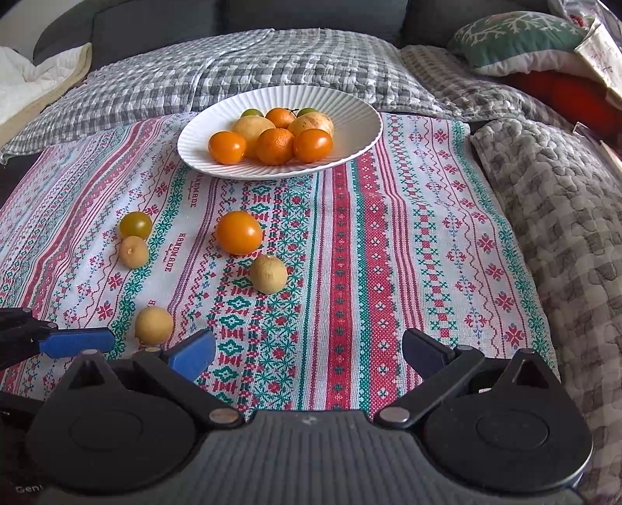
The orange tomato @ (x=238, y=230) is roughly 3.4 centimetres across.
